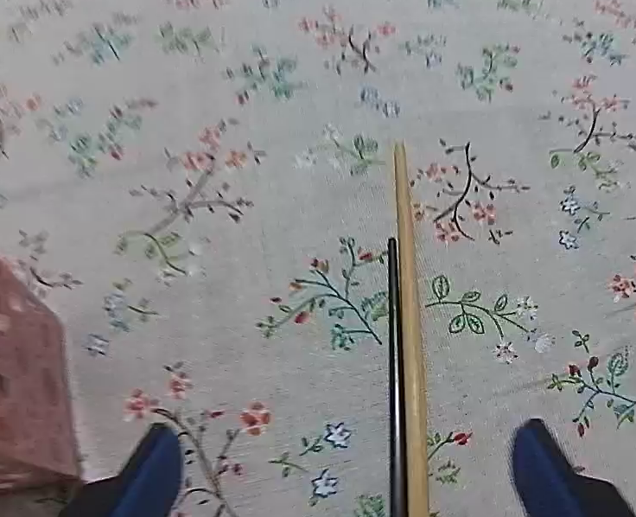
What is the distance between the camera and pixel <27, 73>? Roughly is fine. Pixel <27, 73> sits about 27 centimeters away.
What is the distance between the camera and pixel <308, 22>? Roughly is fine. Pixel <308, 22> sits about 28 centimeters away.
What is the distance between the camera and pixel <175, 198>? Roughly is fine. Pixel <175, 198> sits about 23 centimeters away.
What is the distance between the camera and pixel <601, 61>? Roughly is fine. Pixel <601, 61> sits about 27 centimeters away.
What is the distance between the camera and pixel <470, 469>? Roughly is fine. Pixel <470, 469> sits about 17 centimeters away.
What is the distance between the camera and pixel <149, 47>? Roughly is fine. Pixel <149, 47> sits about 28 centimeters away.
